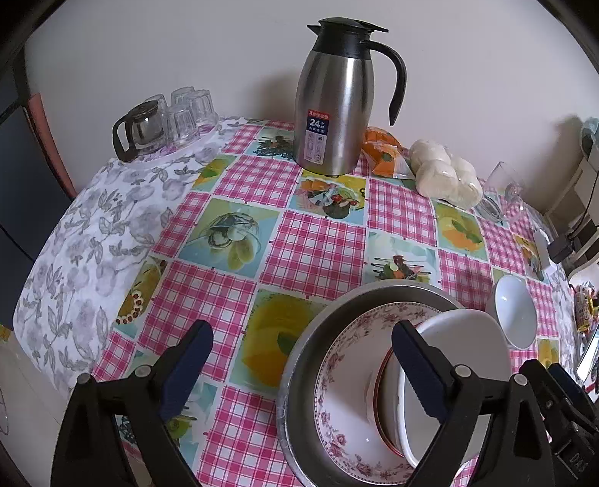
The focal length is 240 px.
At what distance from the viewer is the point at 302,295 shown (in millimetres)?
270

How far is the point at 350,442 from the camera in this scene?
14.6 centimetres

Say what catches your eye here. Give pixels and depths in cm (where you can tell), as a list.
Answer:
- metal pan (298, 362): 16.6 cm
- white squarish bowl (470, 339): 13.1 cm
- round white bowl (514, 312)
- floral plate (340, 400): 17.0 cm
- steel thermos jug (336, 106): 30.4 cm

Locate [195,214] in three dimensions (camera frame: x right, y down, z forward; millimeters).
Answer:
(-160, -46, 333)

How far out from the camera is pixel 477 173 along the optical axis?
492 mm

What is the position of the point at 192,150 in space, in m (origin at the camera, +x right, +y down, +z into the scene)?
(-0.229, -0.203, 0.441)

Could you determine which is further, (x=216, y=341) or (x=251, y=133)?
(x=251, y=133)

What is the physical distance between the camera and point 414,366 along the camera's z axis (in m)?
0.081

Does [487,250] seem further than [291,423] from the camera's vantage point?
Yes

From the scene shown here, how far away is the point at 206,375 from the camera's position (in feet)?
0.680

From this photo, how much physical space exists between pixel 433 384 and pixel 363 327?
0.453ft

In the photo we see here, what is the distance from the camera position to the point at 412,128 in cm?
46.9

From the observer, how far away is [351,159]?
15.52 inches

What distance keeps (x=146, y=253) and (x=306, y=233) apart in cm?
23.6

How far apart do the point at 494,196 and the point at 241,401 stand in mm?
550

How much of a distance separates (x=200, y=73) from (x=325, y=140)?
41.8 centimetres

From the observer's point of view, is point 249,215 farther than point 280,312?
Yes

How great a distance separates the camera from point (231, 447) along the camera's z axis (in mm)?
160
